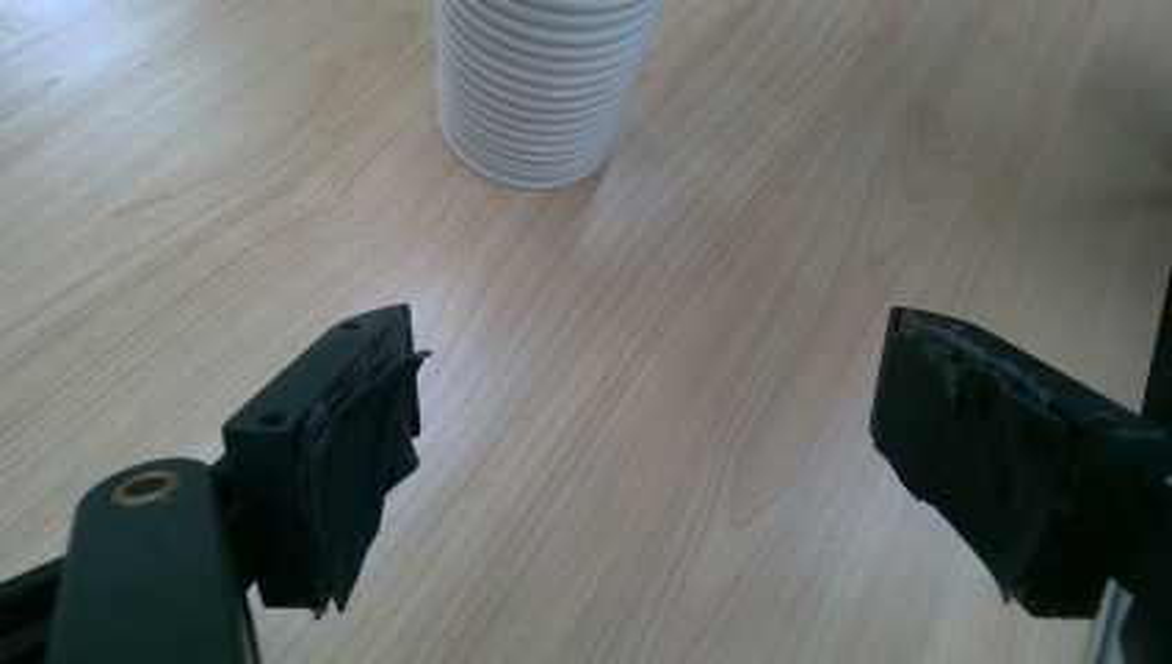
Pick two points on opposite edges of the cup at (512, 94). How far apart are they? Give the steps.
True size ≈ 6.8 cm
Edge pixels: (438, 94), (628, 94)
Size in the image = 628 - 438 = 190 px
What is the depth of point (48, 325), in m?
0.18
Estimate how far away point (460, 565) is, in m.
0.17
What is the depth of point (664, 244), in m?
0.23
